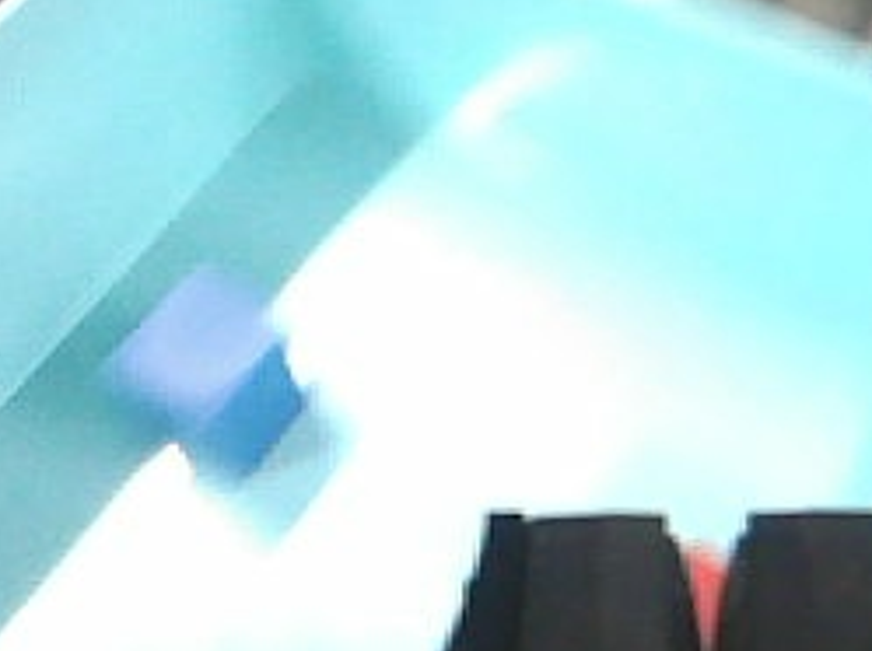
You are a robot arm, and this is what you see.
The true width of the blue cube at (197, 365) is 1.8 in.
